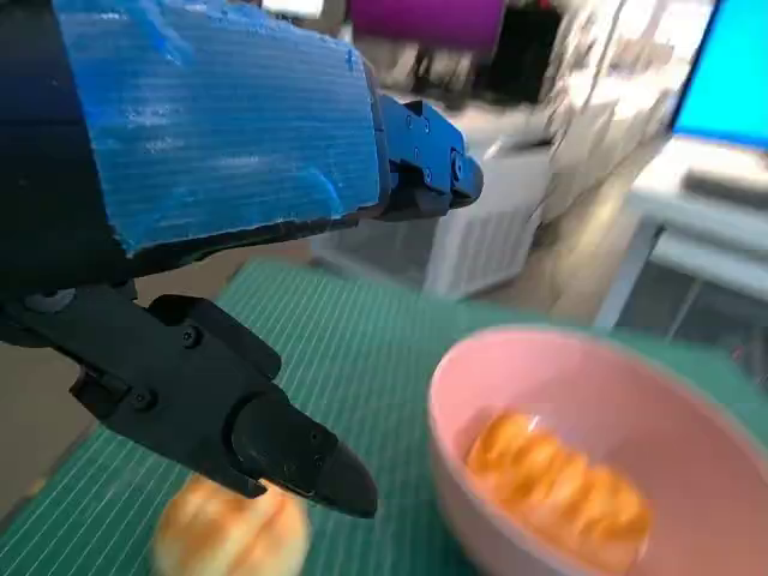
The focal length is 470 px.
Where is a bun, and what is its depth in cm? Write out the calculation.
Position in the image: (229, 533)
Opposite edges: (156, 525), (309, 525)
Apparent size = 309 - 156 = 153 px
True size ≈ 7.7 cm
Distance from the camera = focal length * true size / apparent size = 470 * 7.7 / 153 = 23.7 cm
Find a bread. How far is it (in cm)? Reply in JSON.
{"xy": [558, 486], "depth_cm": 27.7}
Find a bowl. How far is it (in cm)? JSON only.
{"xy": [480, 528], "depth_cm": 22.0}
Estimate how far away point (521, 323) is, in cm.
53.8
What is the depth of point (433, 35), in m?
1.59
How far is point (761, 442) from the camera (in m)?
0.42
